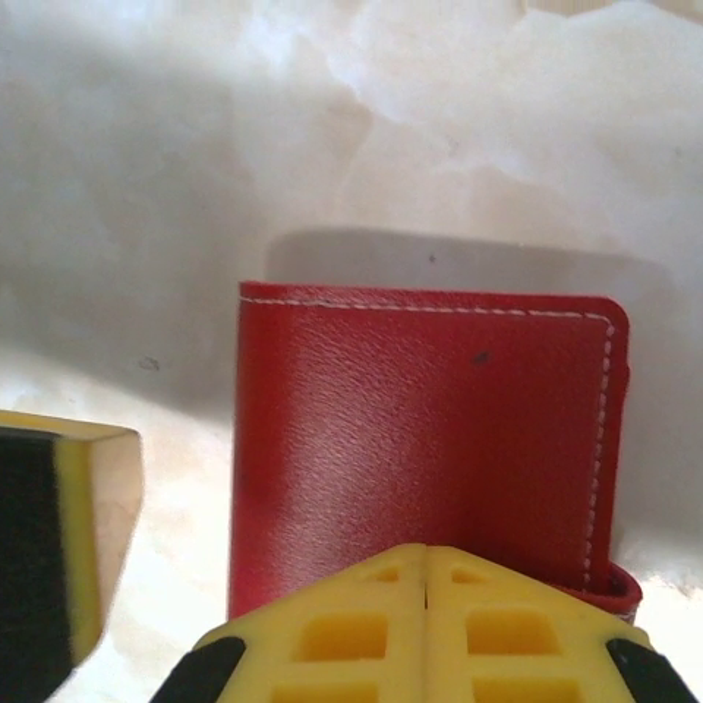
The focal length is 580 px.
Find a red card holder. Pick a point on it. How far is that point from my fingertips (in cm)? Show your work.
Where the fingertips would meet: pixel (428, 575), depth ≈ 9.3 cm
Red card holder: pixel (406, 416), depth ≈ 9.1 cm
Forward = object depth − fingertip depth = 9.1 − 9.3 = -0.2 cm
Right of the fingertips ≈ -0.4 cm
Down from the fingertips ≈ -2.6 cm
Straight-line distance = √(forward² + right² + down²) = √((-0.2)² + (-0.4)² + (-2.6)²) = 2.6 cm
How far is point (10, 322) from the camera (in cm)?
14.5
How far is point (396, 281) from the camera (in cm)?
11.7
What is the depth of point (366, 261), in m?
0.118
